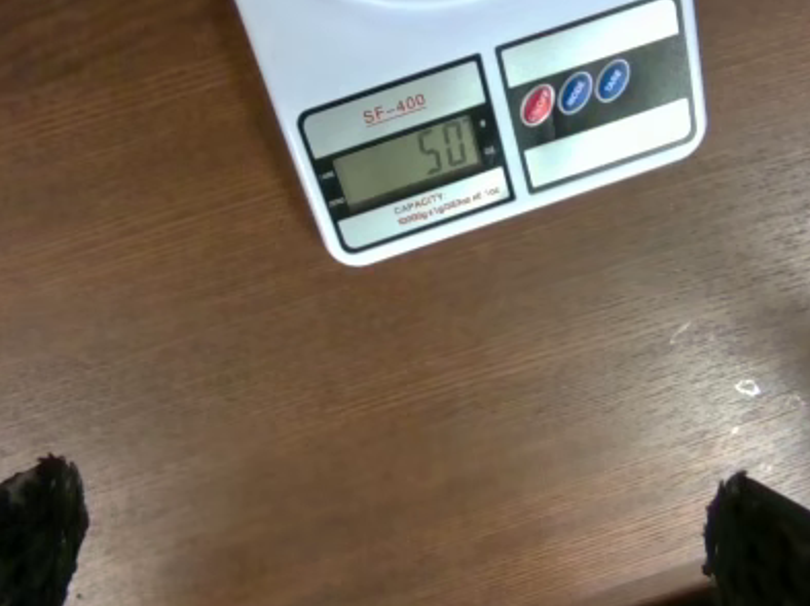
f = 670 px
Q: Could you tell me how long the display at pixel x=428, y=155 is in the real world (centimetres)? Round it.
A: 5
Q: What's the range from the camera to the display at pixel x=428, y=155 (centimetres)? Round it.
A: 24
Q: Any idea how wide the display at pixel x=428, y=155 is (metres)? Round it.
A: 0.02
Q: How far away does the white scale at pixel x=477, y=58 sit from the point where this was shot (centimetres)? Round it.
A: 23
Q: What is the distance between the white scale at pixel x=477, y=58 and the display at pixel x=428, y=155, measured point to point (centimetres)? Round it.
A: 4
